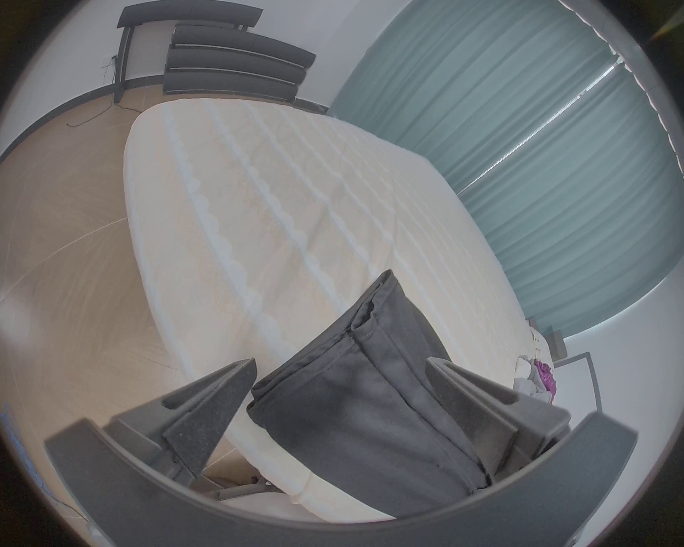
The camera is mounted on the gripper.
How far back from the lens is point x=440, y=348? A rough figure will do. About 25 cm
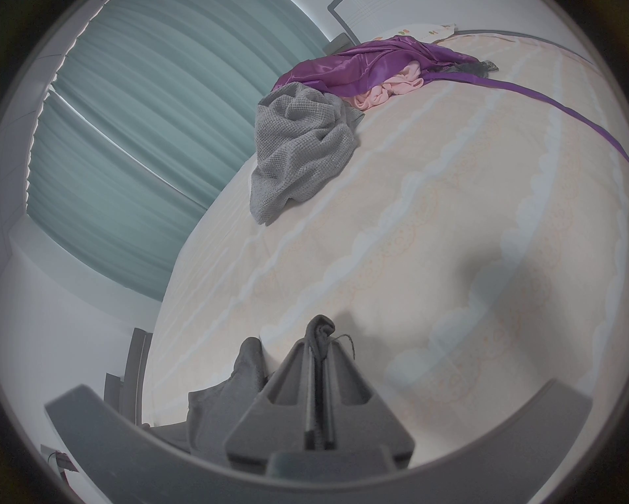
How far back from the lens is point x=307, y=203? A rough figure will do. About 19 cm
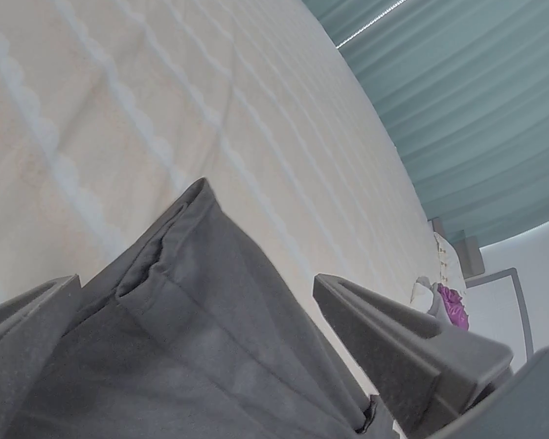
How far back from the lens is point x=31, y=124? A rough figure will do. About 10 cm
